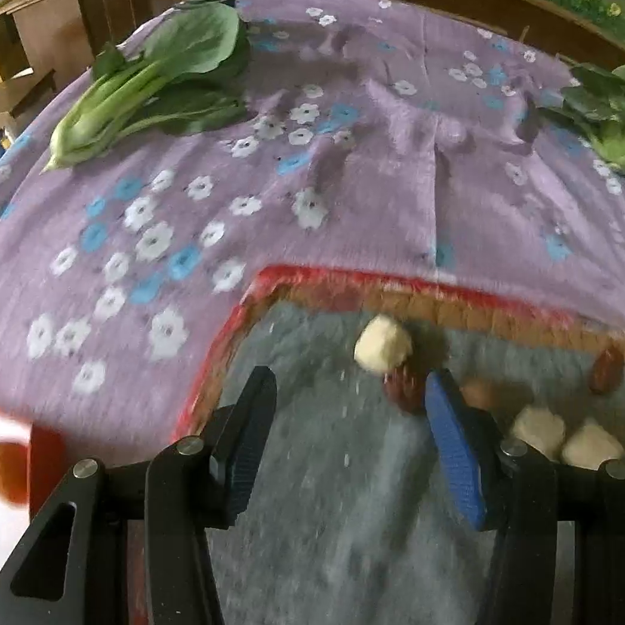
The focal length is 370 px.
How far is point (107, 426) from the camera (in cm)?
14.8
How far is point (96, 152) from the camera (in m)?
0.224
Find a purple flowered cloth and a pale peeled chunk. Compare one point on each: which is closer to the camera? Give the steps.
Purple flowered cloth: at (86, 286), depth: about 18.1 cm
Pale peeled chunk: at (385, 346), depth: about 15.9 cm
Comparison: 15.9 < 18.1
Closer: pale peeled chunk
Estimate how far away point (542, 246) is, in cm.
22.8
